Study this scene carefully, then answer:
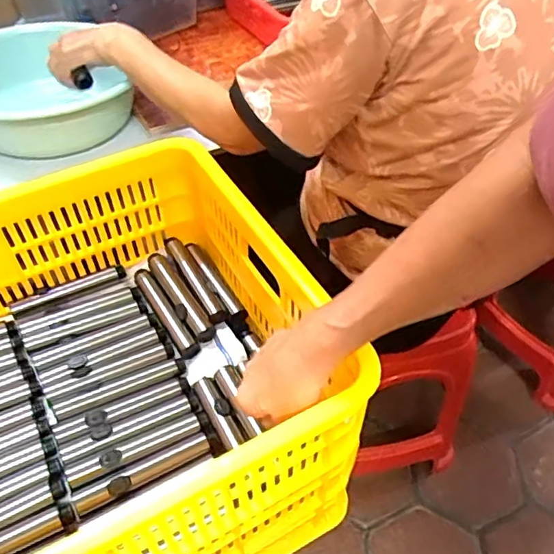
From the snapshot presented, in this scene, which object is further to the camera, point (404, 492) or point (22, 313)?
point (404, 492)

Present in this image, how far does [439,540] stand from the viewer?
1057 mm

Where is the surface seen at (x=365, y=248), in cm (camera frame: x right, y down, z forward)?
(10.6, -3.4, 66.6)

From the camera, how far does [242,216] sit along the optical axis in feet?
1.975

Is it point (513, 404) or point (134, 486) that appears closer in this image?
point (134, 486)

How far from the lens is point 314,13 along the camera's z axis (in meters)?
0.507

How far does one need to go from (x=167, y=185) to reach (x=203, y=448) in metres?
0.334

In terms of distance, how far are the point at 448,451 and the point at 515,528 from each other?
18.3 centimetres

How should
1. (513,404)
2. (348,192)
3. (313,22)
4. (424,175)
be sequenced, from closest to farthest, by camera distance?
(313,22), (424,175), (348,192), (513,404)

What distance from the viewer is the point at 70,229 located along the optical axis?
26.72 inches

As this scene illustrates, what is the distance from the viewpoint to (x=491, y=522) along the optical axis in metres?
1.083

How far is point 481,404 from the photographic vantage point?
127.8cm

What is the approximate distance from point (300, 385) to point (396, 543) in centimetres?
77.9

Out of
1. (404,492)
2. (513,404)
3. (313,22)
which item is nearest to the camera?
(313,22)

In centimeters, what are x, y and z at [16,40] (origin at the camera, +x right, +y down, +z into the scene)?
(-41.5, -37.6, 87.7)

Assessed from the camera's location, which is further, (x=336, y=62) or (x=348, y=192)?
(x=348, y=192)

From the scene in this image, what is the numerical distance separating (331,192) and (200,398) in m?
0.289

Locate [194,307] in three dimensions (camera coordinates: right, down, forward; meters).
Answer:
(-0.103, 0.038, 0.681)

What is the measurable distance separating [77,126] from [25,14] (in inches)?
17.07

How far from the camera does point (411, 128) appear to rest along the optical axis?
0.557 meters

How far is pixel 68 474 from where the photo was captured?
0.531 metres

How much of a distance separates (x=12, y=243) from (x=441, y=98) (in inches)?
19.82

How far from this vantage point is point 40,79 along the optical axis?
3.061 feet
